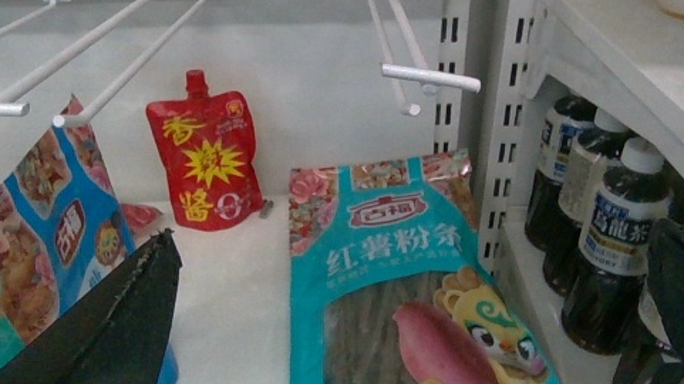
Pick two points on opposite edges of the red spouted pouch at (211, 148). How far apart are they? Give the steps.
True span ≈ 9.4 cm
Edges: (162, 162), (255, 136)
Span in pixels = √((255 - 162)² + (162 - 136)²) = 97 px
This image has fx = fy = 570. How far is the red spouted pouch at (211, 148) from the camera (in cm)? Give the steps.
Depth = focal length × true span / span in pixels = 570 × 9.4 / 97 = 55.2 cm
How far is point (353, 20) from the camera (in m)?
0.56
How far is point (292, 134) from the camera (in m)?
0.62
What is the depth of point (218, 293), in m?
0.53
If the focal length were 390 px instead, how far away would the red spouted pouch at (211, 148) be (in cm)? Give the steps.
Depth = focal length × true span / span in pixels = 390 × 9.4 / 97 = 37.8 cm
